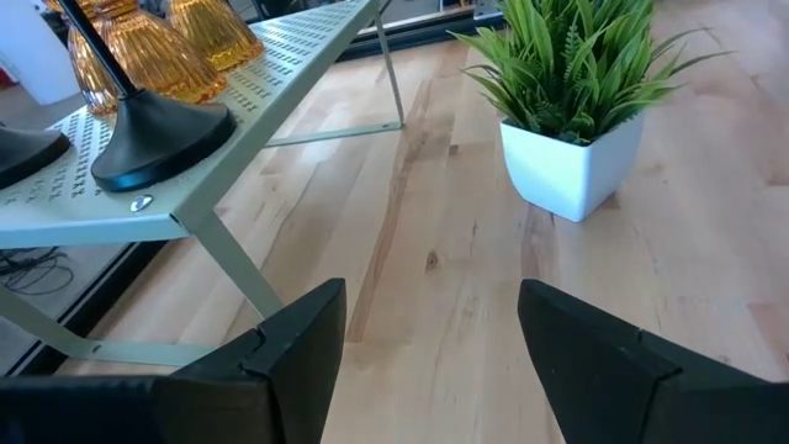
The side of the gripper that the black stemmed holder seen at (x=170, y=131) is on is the left.
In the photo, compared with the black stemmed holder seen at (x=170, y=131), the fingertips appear lower.
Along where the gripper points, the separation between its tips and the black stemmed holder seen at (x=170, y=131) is 8.1 centimeters.
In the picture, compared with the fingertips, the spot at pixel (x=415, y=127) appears higher.
